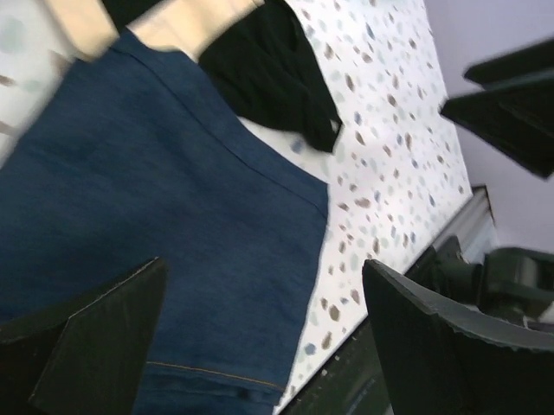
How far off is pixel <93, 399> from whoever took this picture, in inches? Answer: Roughly 3.5 in
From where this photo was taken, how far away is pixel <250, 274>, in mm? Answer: Roughly 273 mm
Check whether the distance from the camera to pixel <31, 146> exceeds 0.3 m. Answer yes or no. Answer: No
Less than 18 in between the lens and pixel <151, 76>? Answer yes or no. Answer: Yes
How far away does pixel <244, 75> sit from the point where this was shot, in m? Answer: Roughly 0.296 m
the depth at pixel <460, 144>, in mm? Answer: Roughly 686 mm
